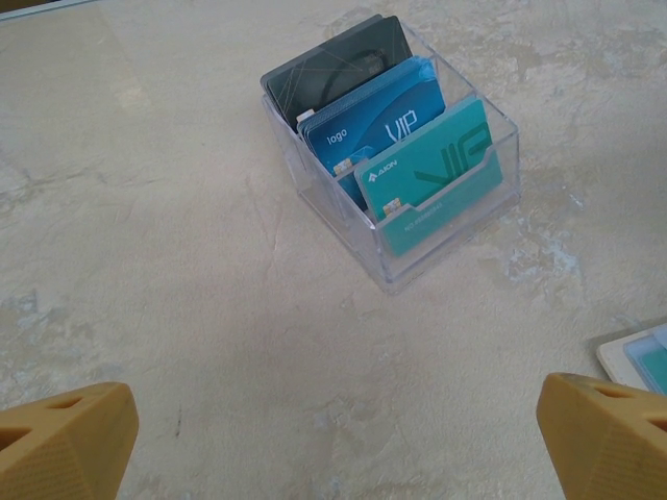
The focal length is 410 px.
what sideways move puts the gripper in line with the blue plastic credit card at 401,99? Report lengths in cm. -> right by 3.8
The blue plastic credit card at 401,99 — depth? Report lengths in cm. Just the number. -> 22.5
vertical gripper-frame offset to the blue plastic credit card at 401,99? Report lengths in cm. -> up by 4.7
